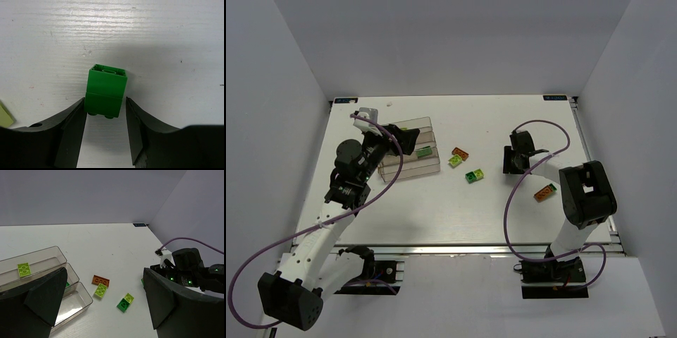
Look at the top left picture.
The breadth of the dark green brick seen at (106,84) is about 3 centimeters.
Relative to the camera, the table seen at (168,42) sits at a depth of 13 centimeters.
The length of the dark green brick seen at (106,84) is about 5 centimeters.
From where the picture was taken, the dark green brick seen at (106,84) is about 11 centimeters away.
